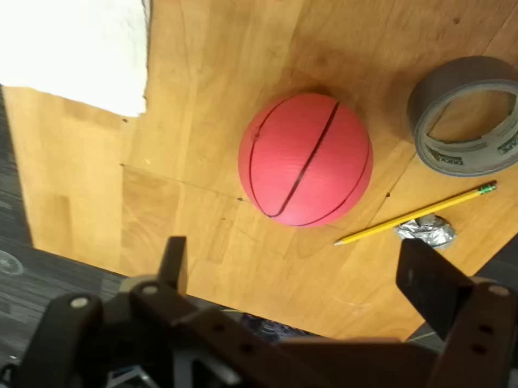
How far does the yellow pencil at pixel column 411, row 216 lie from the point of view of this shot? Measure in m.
Depth: 0.434 metres.
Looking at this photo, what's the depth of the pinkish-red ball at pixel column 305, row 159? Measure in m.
Looks like 0.317 metres.
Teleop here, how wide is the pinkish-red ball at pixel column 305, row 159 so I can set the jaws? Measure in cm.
11.5 centimetres, roughly.
